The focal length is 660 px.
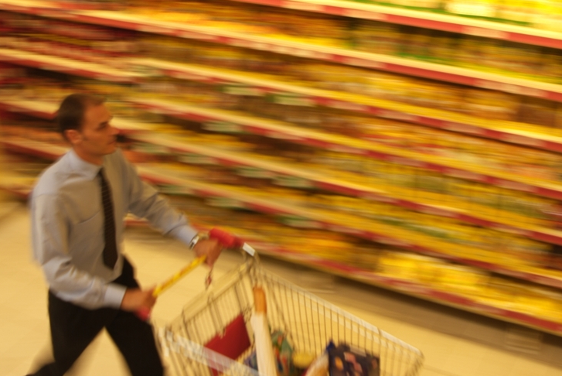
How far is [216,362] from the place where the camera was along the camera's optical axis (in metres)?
2.02

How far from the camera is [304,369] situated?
2292 mm

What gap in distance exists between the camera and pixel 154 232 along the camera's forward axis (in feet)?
14.0

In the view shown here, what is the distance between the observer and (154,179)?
3.98 metres

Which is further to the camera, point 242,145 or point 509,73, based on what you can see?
point 242,145

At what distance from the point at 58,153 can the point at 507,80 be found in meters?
2.89

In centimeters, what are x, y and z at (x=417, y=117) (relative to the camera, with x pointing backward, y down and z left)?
(-305, -33, -64)

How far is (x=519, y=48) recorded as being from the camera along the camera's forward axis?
288 centimetres

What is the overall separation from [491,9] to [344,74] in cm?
78

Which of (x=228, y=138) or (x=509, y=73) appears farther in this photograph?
(x=228, y=138)

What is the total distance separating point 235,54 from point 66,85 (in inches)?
55.0

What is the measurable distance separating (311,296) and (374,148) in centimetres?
123

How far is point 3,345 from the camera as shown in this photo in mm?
3381

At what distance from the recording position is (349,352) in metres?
2.18

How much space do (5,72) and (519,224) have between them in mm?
3374

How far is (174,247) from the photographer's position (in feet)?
13.7

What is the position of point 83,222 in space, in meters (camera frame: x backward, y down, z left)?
(-2.27, 0.12, 0.68)

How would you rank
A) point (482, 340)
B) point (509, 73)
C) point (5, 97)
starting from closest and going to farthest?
point (509, 73) < point (482, 340) < point (5, 97)

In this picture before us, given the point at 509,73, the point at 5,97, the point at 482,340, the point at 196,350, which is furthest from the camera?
the point at 5,97

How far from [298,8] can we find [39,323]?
2131 mm

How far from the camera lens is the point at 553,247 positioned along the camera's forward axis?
126 inches

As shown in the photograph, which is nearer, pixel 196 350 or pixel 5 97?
pixel 196 350

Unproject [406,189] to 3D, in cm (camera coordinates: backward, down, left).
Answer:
(-332, 1, -64)
